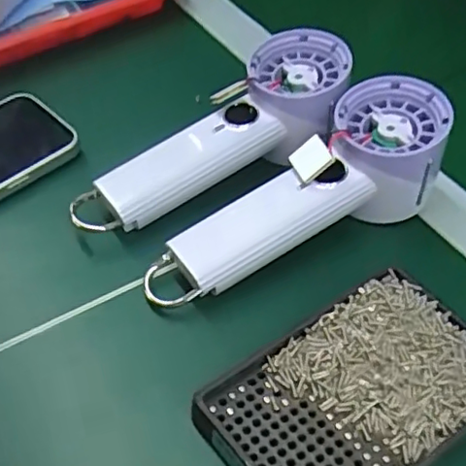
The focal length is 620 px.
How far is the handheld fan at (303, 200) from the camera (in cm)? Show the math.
Edge pixels: (161, 309), (431, 83)
Actual span ≈ 20.5 cm
Span in pixels = sqrt((431 - 161)^2 + (309 - 83)^2) = 352 px
Depth = focal length * actual span / span in pixels = 620 * 20.5 / 352 = 36.1 cm
